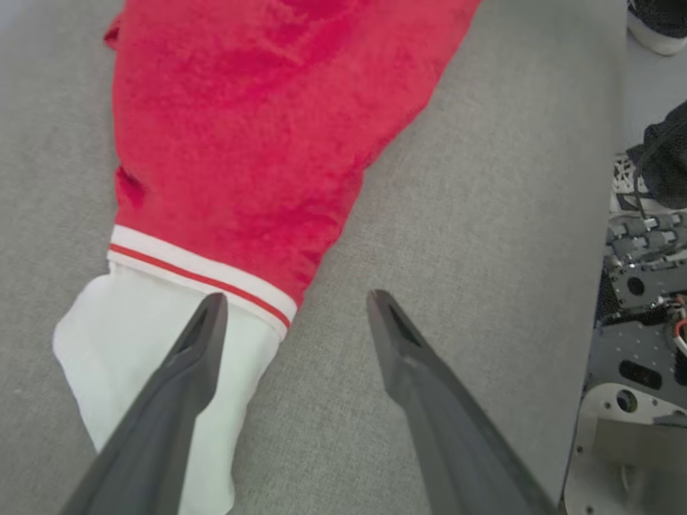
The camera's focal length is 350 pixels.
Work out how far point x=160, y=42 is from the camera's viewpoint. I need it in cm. 19.2 cm.
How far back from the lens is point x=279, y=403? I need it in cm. 18.8 cm.
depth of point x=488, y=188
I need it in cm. 25.8 cm.
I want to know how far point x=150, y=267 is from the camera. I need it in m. 0.175 m.
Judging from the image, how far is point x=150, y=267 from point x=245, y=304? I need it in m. 0.054 m.
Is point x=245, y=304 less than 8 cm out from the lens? No.
